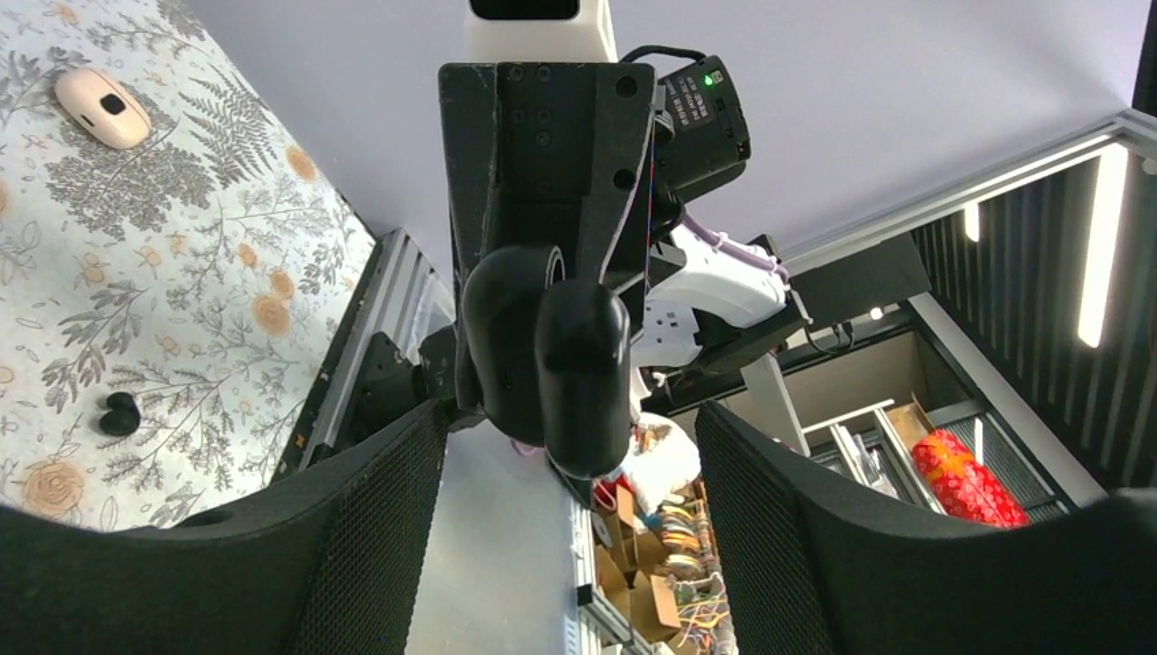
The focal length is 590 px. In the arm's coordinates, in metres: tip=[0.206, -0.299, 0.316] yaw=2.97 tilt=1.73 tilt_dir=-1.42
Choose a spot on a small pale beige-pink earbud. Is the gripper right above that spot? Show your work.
Small pale beige-pink earbud: at (103, 107)
Where the gripper would land: (562, 411)
Offset right in the picture ≈ -0.176 m
Offset up in the picture ≈ 0.302 m
Picture right, in the arm's axes = (cos(yaw), sin(yaw)) = (cos(2.97), sin(2.97)) = (-0.985, 0.171)
Picture up, in the arm's axes = (-sin(yaw), cos(yaw)) = (-0.171, -0.985)
Move = offset right * picture right + offset up * picture up = -0.176 * (-0.985, 0.171) + 0.302 * (-0.171, -0.985) = (0.122, -0.328) m
Target = tip + move = (0.206, -0.299) + (0.122, -0.328) = (0.328, -0.627) m
Length of the move = sqrt(0.122^2 + (-0.328)^2) = 0.350 m
Lined up (within 0.02 m)? 0.350 >= 0.02, so no
